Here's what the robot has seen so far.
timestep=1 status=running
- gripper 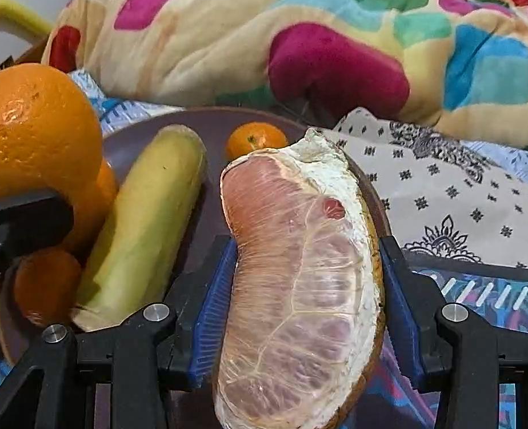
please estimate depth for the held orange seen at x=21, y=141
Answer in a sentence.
The held orange seen at x=21, y=141 sits 0.083 metres from the camera.
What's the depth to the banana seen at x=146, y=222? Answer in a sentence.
The banana seen at x=146, y=222 is at a depth of 0.139 metres.
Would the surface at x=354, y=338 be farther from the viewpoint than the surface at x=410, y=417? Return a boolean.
false
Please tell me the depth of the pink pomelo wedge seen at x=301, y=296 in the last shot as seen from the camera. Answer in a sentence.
Measured from the camera, the pink pomelo wedge seen at x=301, y=296 in the last shot is 0.100 metres away.
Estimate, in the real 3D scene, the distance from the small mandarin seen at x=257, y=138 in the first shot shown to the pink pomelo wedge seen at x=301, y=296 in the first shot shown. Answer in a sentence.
The 3D distance between the small mandarin seen at x=257, y=138 in the first shot shown and the pink pomelo wedge seen at x=301, y=296 in the first shot shown comes to 0.095 metres.
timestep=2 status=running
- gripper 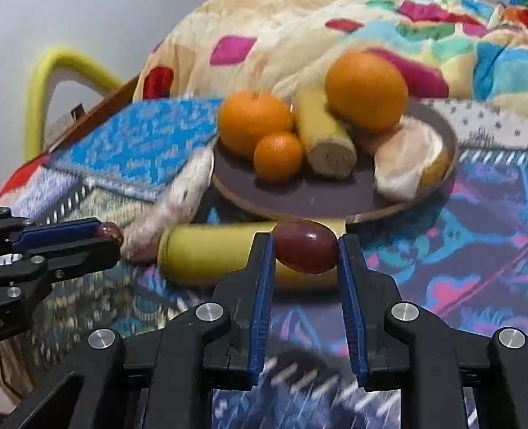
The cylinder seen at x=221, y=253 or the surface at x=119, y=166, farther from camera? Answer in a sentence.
Between the cylinder seen at x=221, y=253 and the surface at x=119, y=166, the object deeper in the scene is the surface at x=119, y=166.
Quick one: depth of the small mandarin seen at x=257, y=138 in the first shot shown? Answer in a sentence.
Looking through the camera, the small mandarin seen at x=257, y=138 in the first shot shown is about 0.172 metres away.
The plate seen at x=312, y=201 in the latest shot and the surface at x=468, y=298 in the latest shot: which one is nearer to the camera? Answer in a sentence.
In the comparison between the plate seen at x=312, y=201 in the latest shot and the surface at x=468, y=298 in the latest shot, the closer to the camera is the surface at x=468, y=298 in the latest shot.
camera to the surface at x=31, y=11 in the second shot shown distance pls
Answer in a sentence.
The z-distance from the camera to the surface at x=31, y=11 in the second shot shown is 0.937 metres.
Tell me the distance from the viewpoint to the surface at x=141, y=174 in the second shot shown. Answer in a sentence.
The surface at x=141, y=174 in the second shot shown lies at roughly 0.321 metres from the camera.
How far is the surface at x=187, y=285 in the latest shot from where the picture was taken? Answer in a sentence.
The depth of the surface at x=187, y=285 in the latest shot is 0.210 metres.
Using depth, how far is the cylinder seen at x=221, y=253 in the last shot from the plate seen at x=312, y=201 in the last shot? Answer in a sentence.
Going straight from the cylinder seen at x=221, y=253 in the last shot to the plate seen at x=312, y=201 in the last shot covers 0.079 metres.
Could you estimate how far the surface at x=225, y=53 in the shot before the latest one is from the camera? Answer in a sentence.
The distance between the lens and the surface at x=225, y=53 in the shot before the latest one is 0.366 metres.
